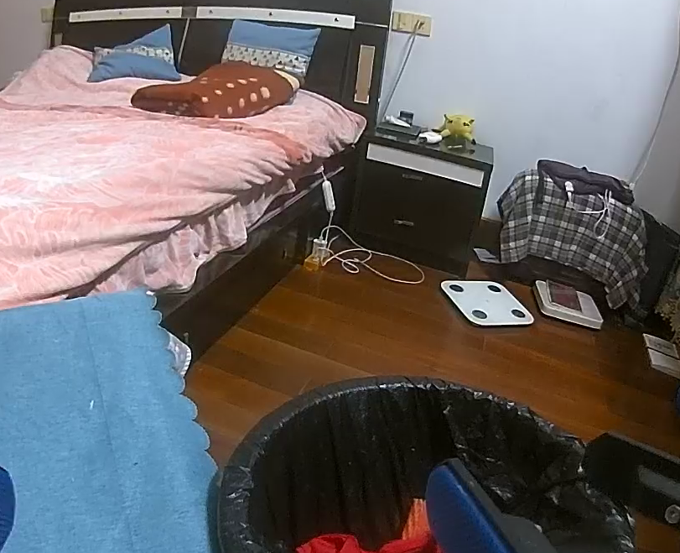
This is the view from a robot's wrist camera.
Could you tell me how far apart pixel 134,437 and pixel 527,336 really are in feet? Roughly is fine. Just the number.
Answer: 5
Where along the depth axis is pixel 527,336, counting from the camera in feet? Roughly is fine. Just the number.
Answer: 5
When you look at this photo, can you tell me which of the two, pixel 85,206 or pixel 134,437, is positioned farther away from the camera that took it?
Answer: pixel 85,206
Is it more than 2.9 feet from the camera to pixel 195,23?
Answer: Yep.
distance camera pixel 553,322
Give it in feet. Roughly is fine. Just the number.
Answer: 6
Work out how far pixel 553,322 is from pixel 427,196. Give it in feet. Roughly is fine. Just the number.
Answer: 2
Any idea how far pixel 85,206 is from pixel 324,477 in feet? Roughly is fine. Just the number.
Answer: 2
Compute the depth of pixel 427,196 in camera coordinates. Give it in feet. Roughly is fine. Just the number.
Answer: 6
